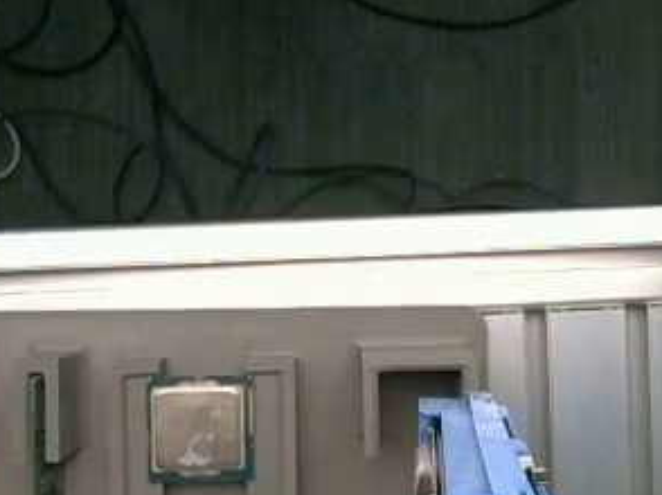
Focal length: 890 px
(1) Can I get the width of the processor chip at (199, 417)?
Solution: 0.033 metres
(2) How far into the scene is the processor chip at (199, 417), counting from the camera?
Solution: 0.313 metres
